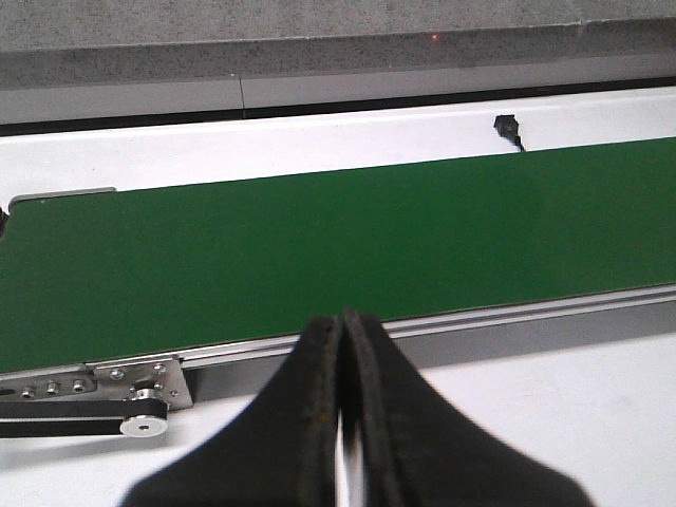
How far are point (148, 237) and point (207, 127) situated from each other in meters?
0.233

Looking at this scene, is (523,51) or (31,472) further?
(523,51)

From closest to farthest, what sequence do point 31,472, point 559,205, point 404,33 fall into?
point 31,472 < point 559,205 < point 404,33

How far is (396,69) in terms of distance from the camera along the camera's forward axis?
0.571 metres

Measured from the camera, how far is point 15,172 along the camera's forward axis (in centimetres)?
51.9

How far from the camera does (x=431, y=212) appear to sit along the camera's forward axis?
39.6 centimetres

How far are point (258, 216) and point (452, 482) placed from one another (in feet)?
1.126

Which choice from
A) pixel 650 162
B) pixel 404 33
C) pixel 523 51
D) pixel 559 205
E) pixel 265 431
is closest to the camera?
pixel 265 431

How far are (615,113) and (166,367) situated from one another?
564 mm

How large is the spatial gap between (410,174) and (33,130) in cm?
41.8

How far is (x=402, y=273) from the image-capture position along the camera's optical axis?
35.7 cm

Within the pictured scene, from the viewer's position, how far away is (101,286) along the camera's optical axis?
34.6cm

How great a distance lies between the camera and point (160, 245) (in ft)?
1.214

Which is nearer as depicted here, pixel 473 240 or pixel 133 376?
pixel 133 376

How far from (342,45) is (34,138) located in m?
0.341

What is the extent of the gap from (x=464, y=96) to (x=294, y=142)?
215 millimetres

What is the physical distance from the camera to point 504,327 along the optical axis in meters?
0.411

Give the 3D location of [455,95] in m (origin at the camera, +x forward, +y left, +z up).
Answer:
(0.616, -0.139, 0.160)

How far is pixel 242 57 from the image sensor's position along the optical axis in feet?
1.735

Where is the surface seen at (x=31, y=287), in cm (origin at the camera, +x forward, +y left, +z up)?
(34.4, 20.3, -3.8)

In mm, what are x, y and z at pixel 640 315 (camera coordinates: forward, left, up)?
(420, -243, -68)

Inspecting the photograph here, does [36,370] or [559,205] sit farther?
[559,205]

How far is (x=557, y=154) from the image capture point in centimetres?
44.4
